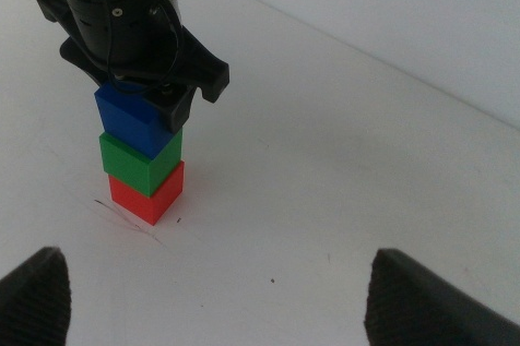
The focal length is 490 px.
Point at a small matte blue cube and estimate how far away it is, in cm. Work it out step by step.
Location: (132, 122)
Edges: (95, 95), (169, 141)
Apparent span = sqrt((169 - 95)^2 + (141 - 95)^2) = 87 px
Real span ≈ 6.8 cm
Distance from the camera = focal length * real span / apparent span = 490 * 6.8 / 87 = 38.3 cm
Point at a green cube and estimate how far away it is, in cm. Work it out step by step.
Location: (140, 171)
Edges: (102, 165), (178, 163)
Apparent span = sqrt((178 - 102)^2 + (165 - 163)^2) = 76 px
Real span ≈ 6.7 cm
Distance from the camera = focal length * real span / apparent span = 490 * 6.7 / 76 = 43.2 cm
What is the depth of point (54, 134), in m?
0.535
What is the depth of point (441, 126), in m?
0.576
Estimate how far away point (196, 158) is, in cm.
52.9
